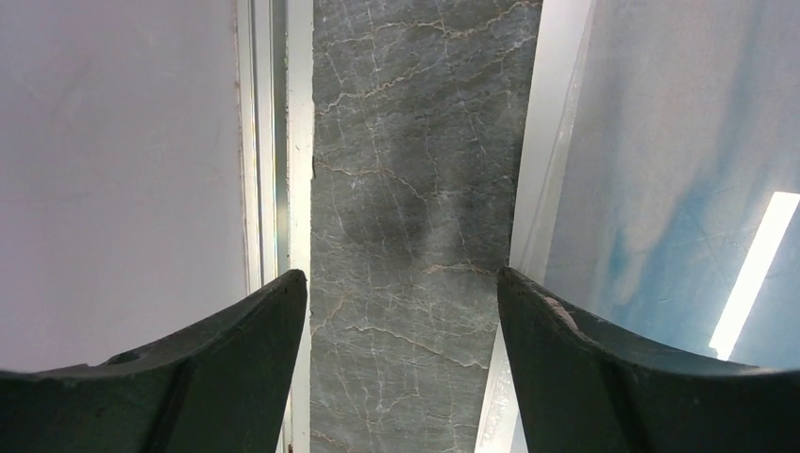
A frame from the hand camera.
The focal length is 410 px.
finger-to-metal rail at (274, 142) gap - 3.9 inches.
